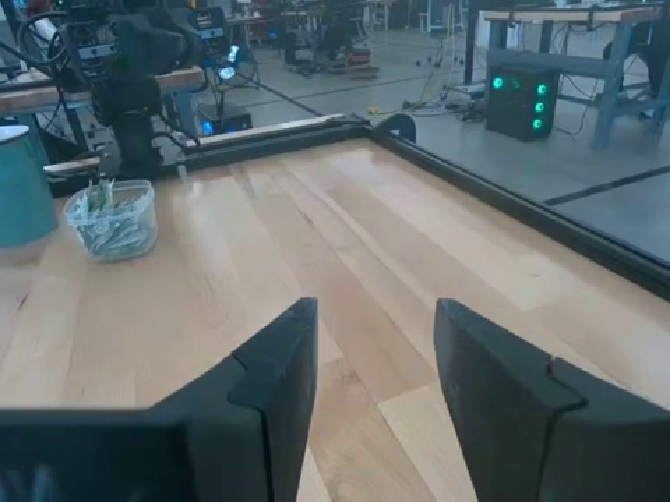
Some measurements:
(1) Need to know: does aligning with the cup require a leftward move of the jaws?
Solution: Yep.
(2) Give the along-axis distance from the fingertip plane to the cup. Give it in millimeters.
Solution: 328
